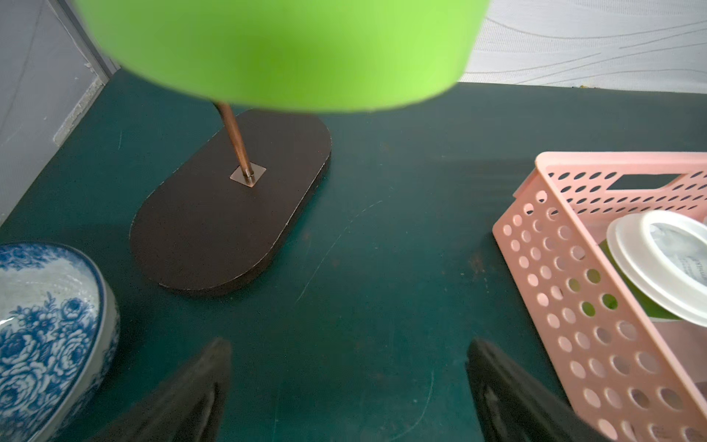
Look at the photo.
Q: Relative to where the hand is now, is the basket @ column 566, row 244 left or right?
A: right
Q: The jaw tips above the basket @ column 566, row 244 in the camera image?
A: No
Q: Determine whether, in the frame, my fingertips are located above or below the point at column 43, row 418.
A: Above
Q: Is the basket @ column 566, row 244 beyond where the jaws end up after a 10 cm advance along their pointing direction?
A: No
